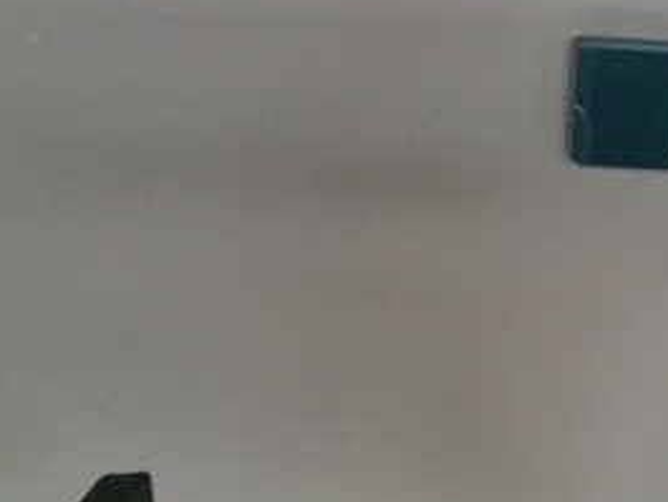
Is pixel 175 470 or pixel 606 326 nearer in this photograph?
pixel 606 326

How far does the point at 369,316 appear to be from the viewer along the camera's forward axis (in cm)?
71.1

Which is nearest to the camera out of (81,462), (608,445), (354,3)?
(354,3)

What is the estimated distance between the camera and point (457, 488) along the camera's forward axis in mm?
745

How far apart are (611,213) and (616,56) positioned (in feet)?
0.360

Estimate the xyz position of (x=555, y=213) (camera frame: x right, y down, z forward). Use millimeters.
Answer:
(149, -25, 648)

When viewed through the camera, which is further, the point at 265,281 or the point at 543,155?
the point at 265,281

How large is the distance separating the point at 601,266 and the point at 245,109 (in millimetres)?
264

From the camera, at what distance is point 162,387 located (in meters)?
0.775

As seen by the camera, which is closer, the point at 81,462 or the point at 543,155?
the point at 543,155

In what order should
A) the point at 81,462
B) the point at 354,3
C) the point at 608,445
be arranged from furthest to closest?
the point at 81,462 > the point at 608,445 > the point at 354,3

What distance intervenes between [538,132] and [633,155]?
6.5 centimetres

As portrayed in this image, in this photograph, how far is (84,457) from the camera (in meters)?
0.816

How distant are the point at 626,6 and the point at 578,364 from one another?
254 mm

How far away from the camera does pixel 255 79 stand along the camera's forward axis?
0.667m

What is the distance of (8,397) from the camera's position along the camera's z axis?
81.1cm

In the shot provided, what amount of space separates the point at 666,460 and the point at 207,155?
0.391m

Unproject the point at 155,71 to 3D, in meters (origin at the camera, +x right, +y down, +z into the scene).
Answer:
(-0.120, -0.123, 0.683)

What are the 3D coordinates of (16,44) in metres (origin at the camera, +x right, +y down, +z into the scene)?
(-0.215, -0.143, 0.701)

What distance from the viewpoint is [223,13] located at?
2.152 feet

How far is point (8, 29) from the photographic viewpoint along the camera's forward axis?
698 millimetres

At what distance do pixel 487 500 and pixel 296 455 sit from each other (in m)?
0.147

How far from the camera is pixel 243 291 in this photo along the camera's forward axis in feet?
2.390
